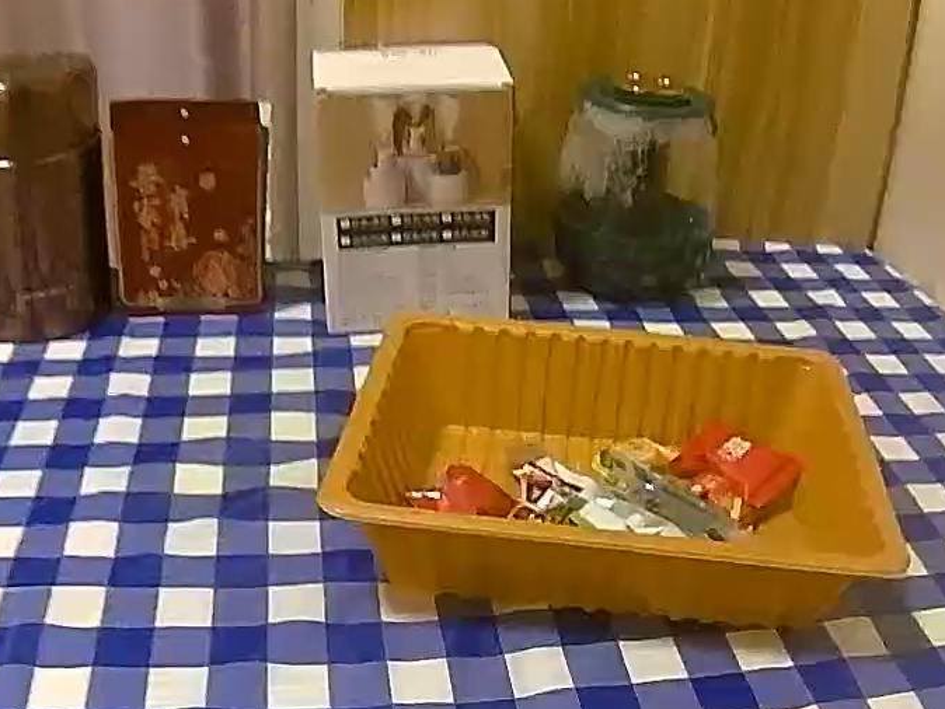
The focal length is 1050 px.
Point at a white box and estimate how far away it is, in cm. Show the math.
Pixel: (412, 126)
Edges: (317, 192), (510, 182)
Span in pixels = √((510 − 317)² + (192 − 182)²) = 193 px
Actual span ≈ 13.2 cm
Distance from the camera = focal length × actual span ÷ span in pixels = 1050 × 13.2 ÷ 193 = 71.8 cm
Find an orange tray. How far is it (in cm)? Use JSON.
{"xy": [452, 391], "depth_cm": 63.8}
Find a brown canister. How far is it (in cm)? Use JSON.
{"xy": [24, 114], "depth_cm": 63.2}
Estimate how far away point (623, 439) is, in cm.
63.8
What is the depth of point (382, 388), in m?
0.554
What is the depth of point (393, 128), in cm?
66.3
